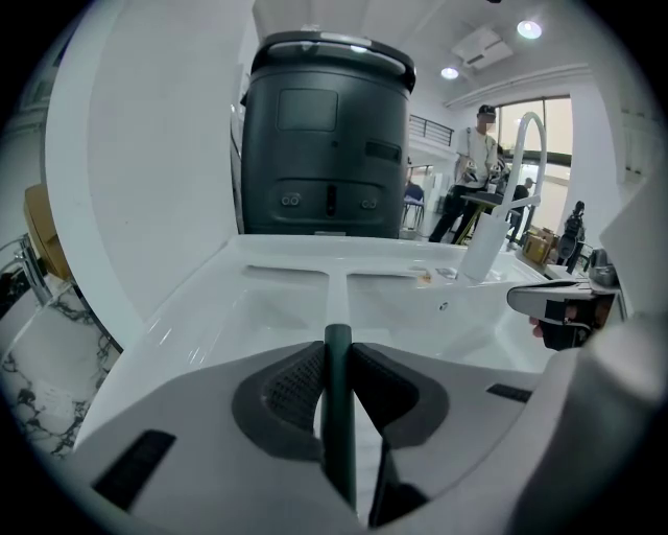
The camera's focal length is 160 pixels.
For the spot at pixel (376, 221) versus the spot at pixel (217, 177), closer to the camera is the spot at pixel (217, 177).
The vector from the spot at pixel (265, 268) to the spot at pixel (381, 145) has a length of 44.9cm.
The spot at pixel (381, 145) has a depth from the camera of 38.0cm.
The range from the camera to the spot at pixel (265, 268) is 20.5cm.
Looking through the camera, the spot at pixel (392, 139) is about 37.7cm away.
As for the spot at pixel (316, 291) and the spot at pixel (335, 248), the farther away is the spot at pixel (335, 248).
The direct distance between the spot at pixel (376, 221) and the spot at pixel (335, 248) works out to 28.8cm.
